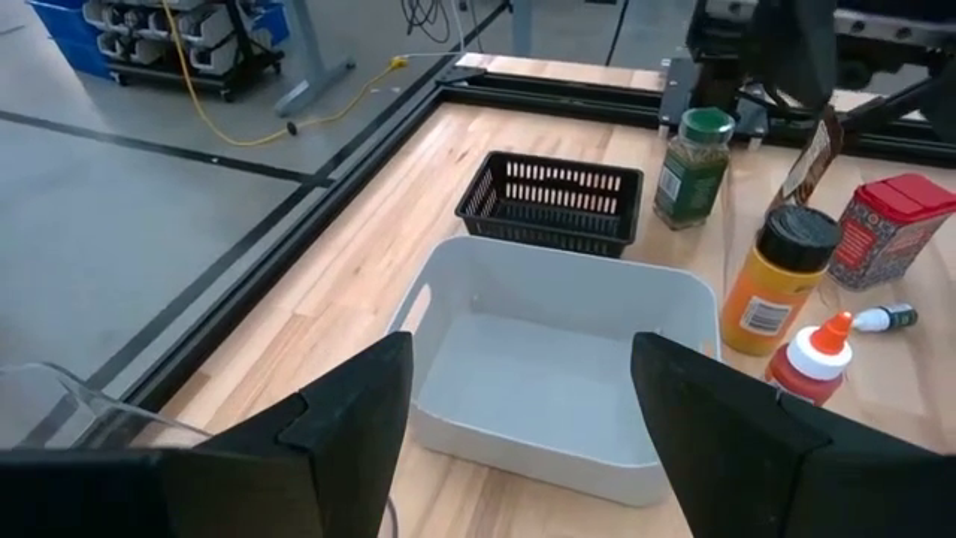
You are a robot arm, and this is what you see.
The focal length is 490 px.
(1) Which side should I shove the green jar near 690,166 from, left or right, so it slides out of the frame across the closer side edge?
Solution: left
(2) If a gradient fades the image to black at its top edge, which of the green jar near 690,166 or the orange spice bottle near 770,284 would be dimmed more?
Solution: the green jar
(3) If this scene were split into depth-ordered layers for compositing, would the layer for the red-capped bottle near 814,359 sit above the layer for the green jar near 690,166?
Solution: yes
(4) Using a heat-style depth colormap where near is light and far is dark, would the green jar near 690,166 or the red-capped bottle near 814,359 be the darker patch? Answer the green jar near 690,166 or the red-capped bottle near 814,359.
Solution: the green jar
(5) Would nudging the orange spice bottle near 770,284 a little to the left in the camera's view make the gap between the orange spice bottle near 770,284 and the gripper smaller or larger?
Solution: smaller
(6) Pushing it toward the image centre, which direction does the orange spice bottle near 770,284 go: left or right?
Solution: left
